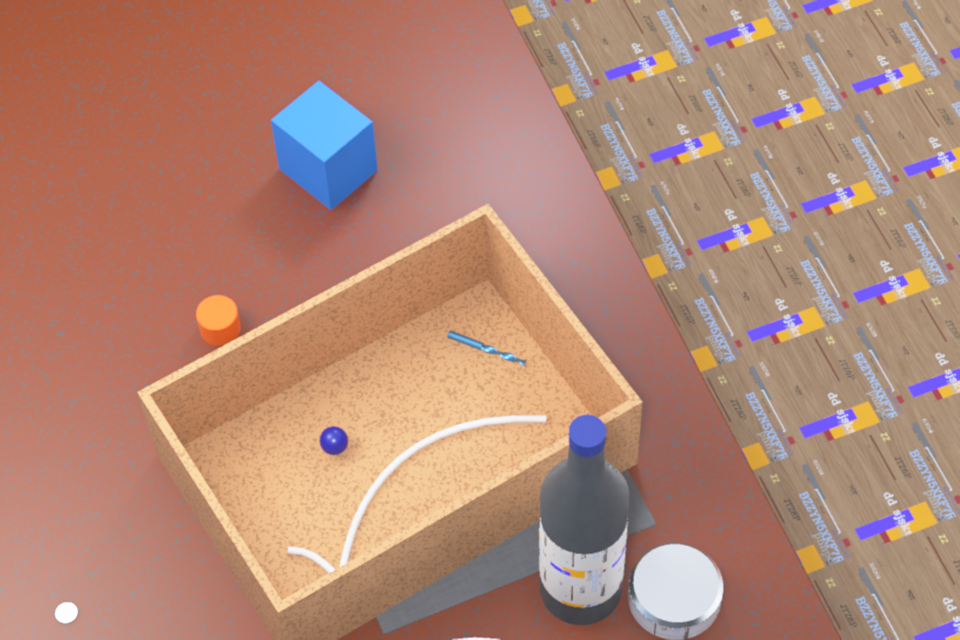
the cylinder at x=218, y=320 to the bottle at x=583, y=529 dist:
0.49 meters
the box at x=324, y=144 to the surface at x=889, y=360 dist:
1.02 meters
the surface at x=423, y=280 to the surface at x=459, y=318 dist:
0.07 meters
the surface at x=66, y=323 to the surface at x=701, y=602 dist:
0.69 meters
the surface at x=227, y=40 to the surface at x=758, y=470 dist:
0.92 meters
